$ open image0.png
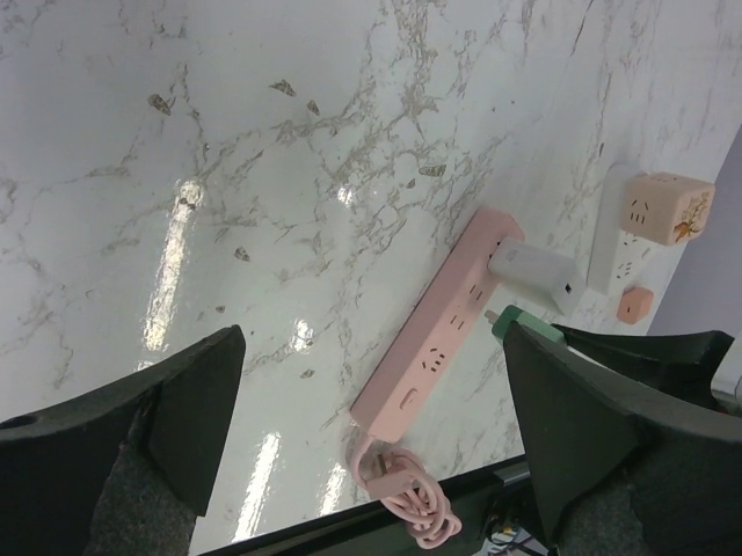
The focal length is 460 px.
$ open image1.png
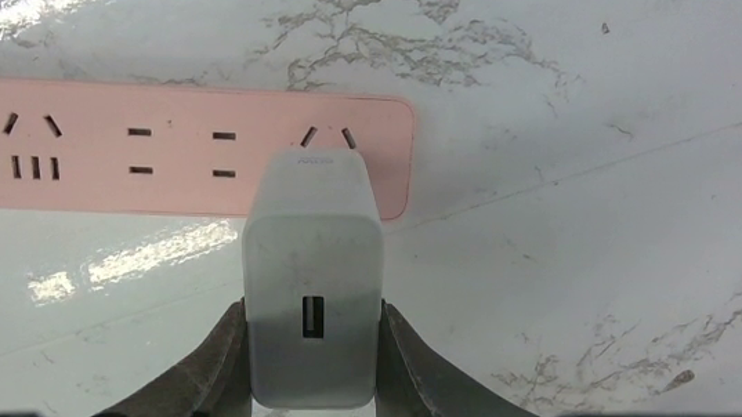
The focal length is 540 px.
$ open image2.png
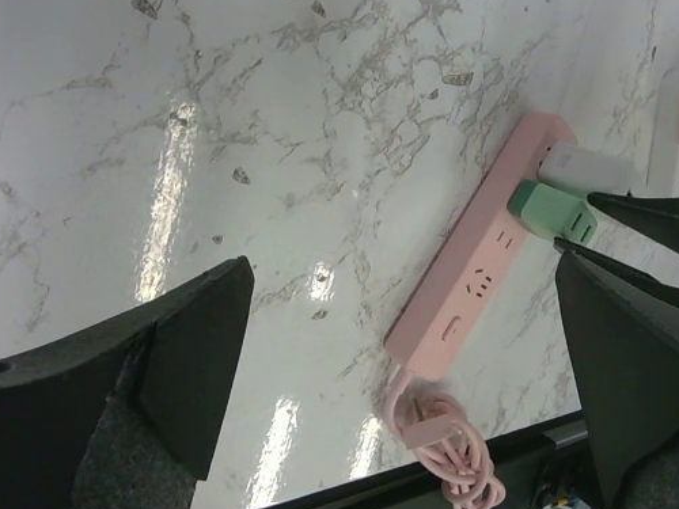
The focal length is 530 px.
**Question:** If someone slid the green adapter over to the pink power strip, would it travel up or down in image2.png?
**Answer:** down

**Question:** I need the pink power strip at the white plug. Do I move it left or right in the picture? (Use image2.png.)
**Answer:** right

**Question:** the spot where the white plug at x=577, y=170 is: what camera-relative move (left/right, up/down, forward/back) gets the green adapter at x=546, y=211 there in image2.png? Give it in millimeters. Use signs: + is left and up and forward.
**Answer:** [-23, +26, +12]

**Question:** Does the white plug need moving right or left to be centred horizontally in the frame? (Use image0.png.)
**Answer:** left

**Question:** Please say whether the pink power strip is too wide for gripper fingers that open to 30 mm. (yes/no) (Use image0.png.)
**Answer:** Yes

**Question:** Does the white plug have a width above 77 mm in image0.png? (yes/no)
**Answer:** No

